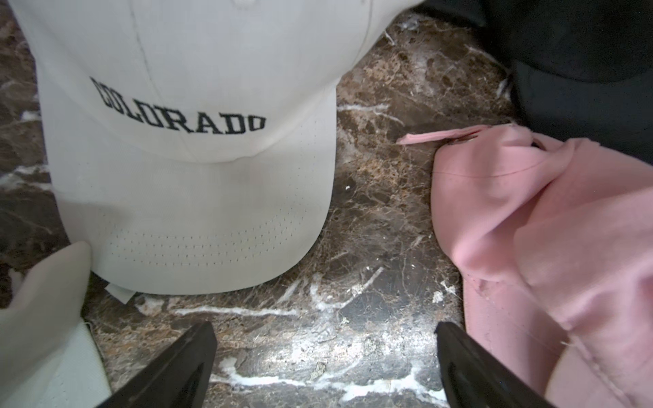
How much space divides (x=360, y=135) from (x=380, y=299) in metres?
0.115

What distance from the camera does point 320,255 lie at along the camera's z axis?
16.4cm

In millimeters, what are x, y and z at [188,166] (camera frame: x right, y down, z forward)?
(-84, -22, 142)

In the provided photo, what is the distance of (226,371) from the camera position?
15.0 cm

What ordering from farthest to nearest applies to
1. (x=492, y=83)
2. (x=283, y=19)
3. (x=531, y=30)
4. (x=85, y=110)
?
(x=492, y=83), (x=531, y=30), (x=85, y=110), (x=283, y=19)

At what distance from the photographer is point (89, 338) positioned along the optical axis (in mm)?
139

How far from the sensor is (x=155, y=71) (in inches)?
3.08

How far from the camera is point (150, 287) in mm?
137

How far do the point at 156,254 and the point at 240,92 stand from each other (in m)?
0.108

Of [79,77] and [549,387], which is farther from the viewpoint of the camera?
[549,387]

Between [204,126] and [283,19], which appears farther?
[204,126]

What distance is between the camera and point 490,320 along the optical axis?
0.538ft

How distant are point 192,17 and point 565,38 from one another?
222mm

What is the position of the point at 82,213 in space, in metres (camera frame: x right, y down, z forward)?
(-0.148, 0.006, 0.140)

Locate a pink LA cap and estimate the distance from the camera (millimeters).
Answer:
[530, 229], 123 millimeters

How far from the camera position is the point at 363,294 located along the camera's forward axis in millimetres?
166

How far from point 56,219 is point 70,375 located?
0.088 m

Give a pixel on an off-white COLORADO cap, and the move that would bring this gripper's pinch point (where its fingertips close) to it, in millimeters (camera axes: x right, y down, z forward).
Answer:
(195, 105), offset (-52, -87, -3)

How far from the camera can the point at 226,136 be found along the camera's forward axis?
0.113 metres
